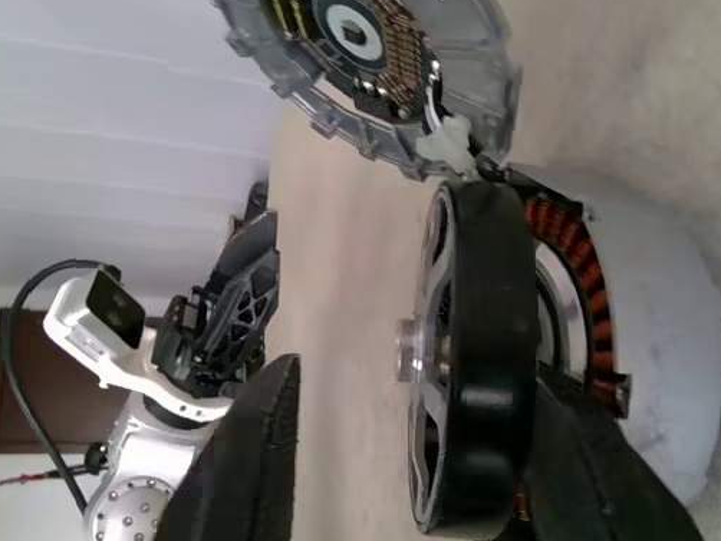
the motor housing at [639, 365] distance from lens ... 0.10 meters.
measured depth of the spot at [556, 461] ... 0.08 meters.
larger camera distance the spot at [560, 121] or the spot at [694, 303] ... The spot at [560, 121].
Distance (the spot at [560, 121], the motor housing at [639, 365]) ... 0.08 meters.
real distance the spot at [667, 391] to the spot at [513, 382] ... 0.03 meters.
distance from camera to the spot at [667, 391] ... 0.10 meters.
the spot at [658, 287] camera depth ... 0.10 meters.
